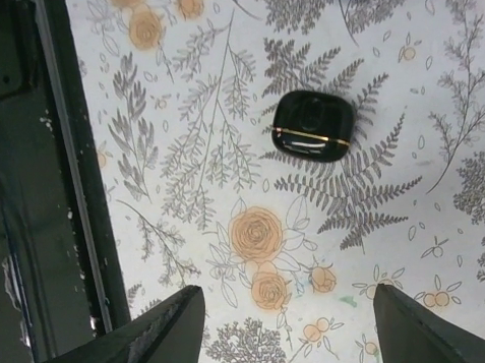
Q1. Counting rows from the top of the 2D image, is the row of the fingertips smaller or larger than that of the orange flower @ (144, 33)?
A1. larger

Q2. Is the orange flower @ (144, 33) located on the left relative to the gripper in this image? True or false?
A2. true

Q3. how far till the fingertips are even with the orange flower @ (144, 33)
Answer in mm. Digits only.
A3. 248

